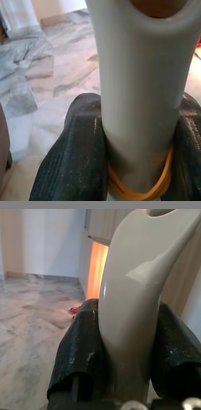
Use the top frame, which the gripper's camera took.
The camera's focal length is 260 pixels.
> Where along the depth axis is the spot at pixel (192, 151), counting from the camera in centimetres? Leave out the unit.
6
> Where along the depth axis is the spot at pixel (86, 114), counting from the camera in centimetres? Leave out the unit.
7
> Where along the depth axis is the spot at pixel (163, 123), counting from the camera in centimetres? Leave out the unit.
6
> Where along the depth axis is the spot at pixel (99, 131), counting from the camera in centimetres? Leave out the unit.
7
> Where along the depth axis is the spot at pixel (119, 172), counting from the camera in centimetres? Leave out the unit.
7
> Where along the depth axis is the spot at pixel (110, 115), counting from the camera in centimetres? Leave out the unit.
7
